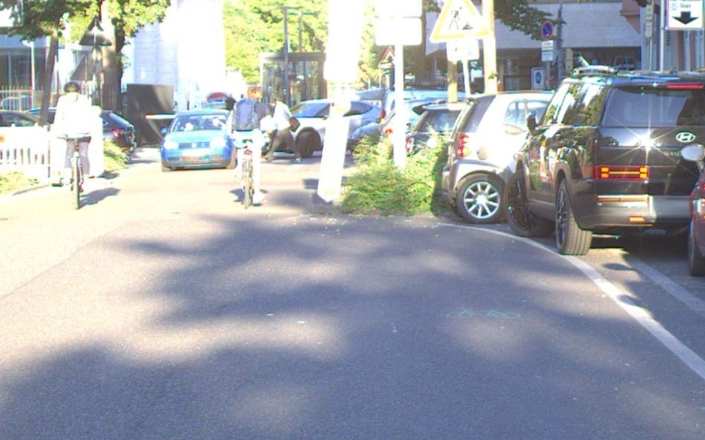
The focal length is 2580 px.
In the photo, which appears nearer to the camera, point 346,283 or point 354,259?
point 346,283

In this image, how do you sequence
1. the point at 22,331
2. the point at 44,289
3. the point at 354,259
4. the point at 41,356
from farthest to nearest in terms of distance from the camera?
the point at 354,259 → the point at 44,289 → the point at 22,331 → the point at 41,356

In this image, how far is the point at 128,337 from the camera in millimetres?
16727

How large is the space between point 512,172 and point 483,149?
48cm

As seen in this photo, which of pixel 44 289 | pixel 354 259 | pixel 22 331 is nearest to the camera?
pixel 22 331

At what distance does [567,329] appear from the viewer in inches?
686

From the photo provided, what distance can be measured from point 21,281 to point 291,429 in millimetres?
9997

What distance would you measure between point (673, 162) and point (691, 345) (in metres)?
6.97

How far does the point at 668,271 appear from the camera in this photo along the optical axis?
23.0 meters

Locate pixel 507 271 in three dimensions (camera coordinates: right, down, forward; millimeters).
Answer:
(1364, 449, 22681)

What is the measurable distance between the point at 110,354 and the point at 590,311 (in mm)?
4580

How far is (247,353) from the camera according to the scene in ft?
51.7

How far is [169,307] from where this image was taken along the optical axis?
19308 mm

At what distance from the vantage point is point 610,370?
14.8 meters

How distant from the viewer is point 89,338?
16.8 meters

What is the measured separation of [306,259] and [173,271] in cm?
243

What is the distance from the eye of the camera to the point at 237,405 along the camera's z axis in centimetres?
1316

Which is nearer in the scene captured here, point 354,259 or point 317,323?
point 317,323

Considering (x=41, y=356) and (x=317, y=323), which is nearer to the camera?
(x=41, y=356)

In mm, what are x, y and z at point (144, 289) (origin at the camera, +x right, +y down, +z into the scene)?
(-1677, 561, 20883)

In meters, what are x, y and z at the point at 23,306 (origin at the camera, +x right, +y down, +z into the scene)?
(-2.47, 0.65, 19.39)

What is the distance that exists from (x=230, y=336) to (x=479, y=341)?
1.64 meters

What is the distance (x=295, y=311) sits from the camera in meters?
18.7
